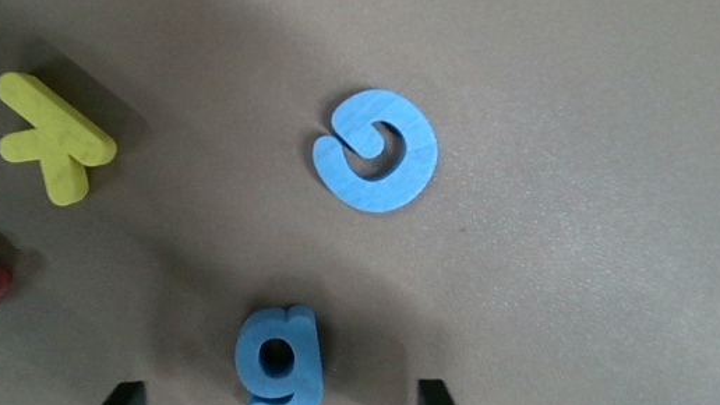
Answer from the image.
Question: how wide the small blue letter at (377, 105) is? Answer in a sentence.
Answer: The real width of the small blue letter at (377, 105) is roughly 3.0 cm.

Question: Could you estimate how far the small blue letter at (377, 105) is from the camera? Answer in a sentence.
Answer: The small blue letter at (377, 105) has a depth from the camera of 14.1 cm.

